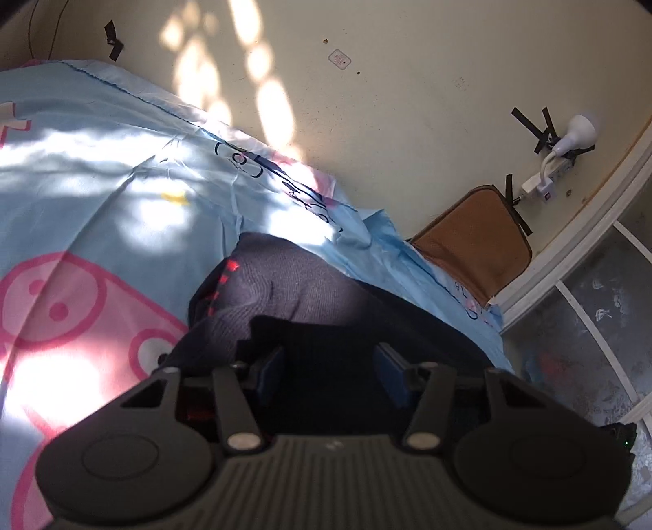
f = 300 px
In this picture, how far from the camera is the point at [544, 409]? The point at [544, 409] appears at a camera distance of 6.4 cm.
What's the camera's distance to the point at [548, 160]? Along the camera's viewing axis, the point at [548, 160] is 47.6 cm out.
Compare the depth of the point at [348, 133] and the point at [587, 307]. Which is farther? Of the point at [348, 133] and the point at [587, 307], the more remote from the camera is the point at [587, 307].
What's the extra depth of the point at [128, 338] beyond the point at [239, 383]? From the viewpoint, the point at [128, 338] is farther than the point at [239, 383] by approximately 3.6 cm.
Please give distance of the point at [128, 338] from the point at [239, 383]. A string stretched from the point at [128, 338] to the point at [239, 383] would measure 8.3 cm.
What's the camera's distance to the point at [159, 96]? In camera coordinates, the point at [159, 96] has a depth of 34.7 cm.
